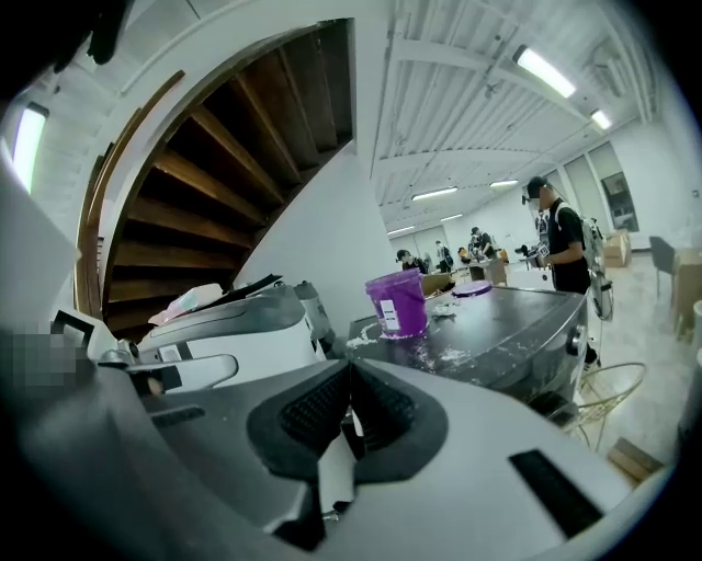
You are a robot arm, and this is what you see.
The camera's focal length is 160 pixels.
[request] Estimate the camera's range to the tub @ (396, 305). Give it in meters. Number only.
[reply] 0.400
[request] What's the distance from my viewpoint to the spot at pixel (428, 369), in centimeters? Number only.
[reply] 25.1
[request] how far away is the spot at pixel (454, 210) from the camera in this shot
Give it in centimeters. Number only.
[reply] 372.7
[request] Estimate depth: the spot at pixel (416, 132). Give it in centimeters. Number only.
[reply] 165.5
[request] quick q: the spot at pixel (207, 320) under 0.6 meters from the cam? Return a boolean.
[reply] true
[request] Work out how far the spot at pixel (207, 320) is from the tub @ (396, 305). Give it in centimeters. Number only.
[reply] 47.5
